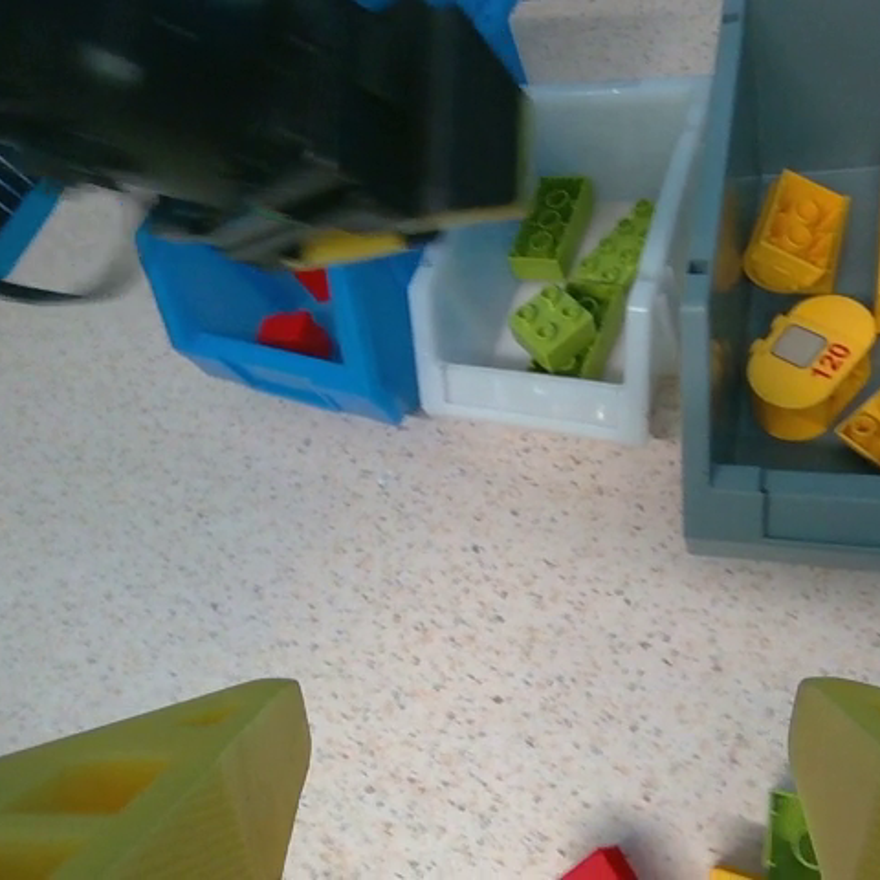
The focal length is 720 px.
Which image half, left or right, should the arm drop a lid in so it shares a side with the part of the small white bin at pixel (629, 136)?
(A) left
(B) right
(B)
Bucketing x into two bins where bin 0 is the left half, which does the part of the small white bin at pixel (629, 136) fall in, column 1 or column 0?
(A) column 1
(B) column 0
(A)
